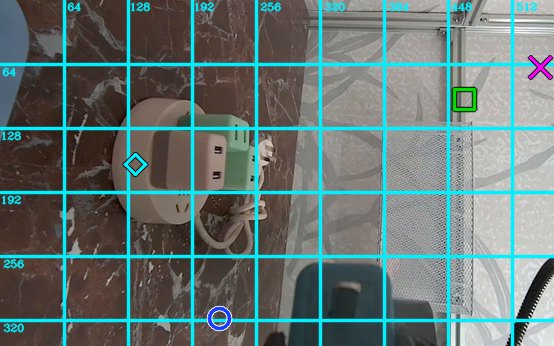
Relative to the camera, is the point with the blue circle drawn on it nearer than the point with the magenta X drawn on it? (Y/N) Y.
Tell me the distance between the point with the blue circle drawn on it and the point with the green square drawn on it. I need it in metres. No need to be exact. Around 0.65 m.
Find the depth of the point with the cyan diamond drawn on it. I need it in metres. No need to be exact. Around 0.28 m.
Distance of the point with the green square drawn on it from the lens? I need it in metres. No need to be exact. Around 0.72 m.
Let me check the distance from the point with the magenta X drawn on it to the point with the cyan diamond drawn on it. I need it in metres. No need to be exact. Around 0.84 m.
